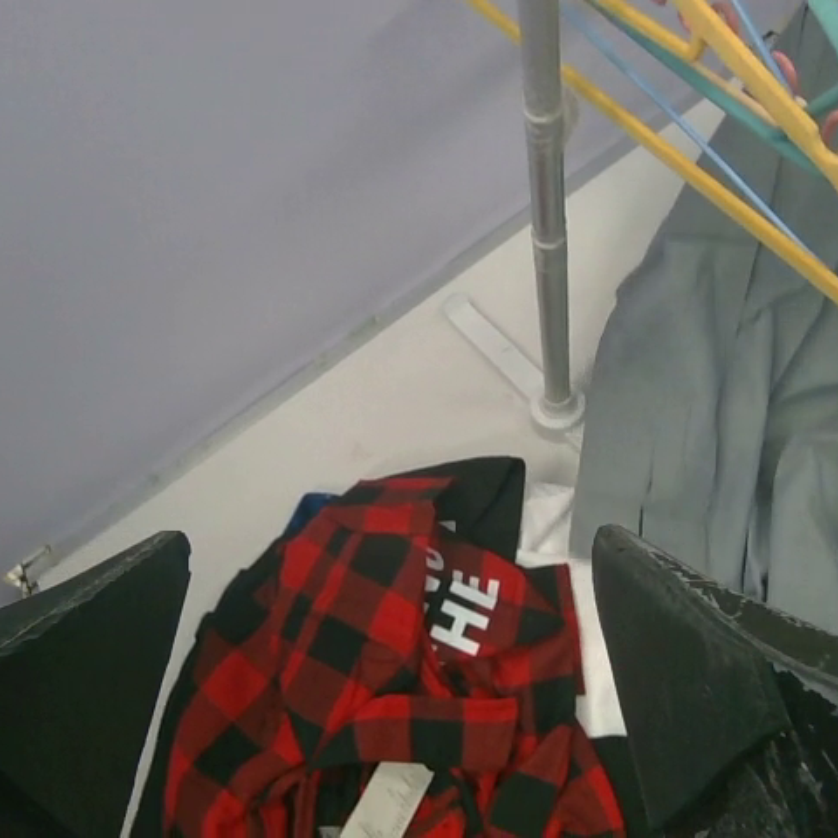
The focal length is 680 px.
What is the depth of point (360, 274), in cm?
77.7
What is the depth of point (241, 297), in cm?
70.6
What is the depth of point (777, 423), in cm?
56.9
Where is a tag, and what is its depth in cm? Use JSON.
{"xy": [388, 803], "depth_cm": 46.1}
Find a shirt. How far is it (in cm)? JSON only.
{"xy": [379, 638], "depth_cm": 49.0}
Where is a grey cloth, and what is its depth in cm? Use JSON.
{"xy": [814, 510], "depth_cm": 48.9}
